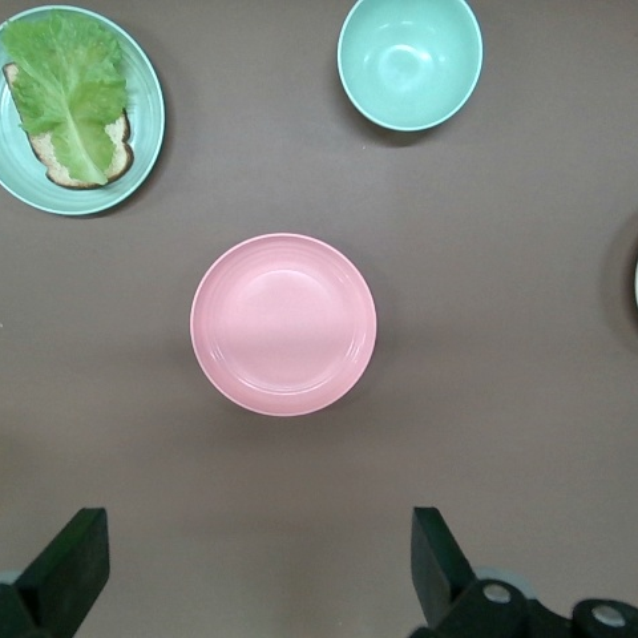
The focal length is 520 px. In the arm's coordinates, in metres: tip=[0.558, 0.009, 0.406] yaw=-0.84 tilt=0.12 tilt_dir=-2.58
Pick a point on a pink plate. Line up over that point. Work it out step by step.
Pink plate: pixel (282, 322)
Going straight down, the gripper lands at: (291, 306)
Error right in the picture ~ -0.010 m
Error up in the picture ~ -0.018 m
Picture right, in the arm's axes = (cos(yaw), sin(yaw)) = (cos(-0.84), sin(-0.84)) = (0.667, -0.745)
Picture up, in the arm's axes = (-sin(yaw), cos(yaw)) = (0.745, 0.667)
Move = error right * picture right + error up * picture up = -0.010 * (0.667, -0.745) + (-0.018) * (0.745, 0.667) = (-0.020, -0.005) m
Target = tip + move = (0.558, 0.009) + (-0.020, -0.005) = (0.538, 0.004) m
Length of the move = sqrt((-0.020)**2 + (-0.005)**2) = 0.021 m
Lined up to begin with (within 0.02 m)? 0.021 >= 0.02, so no
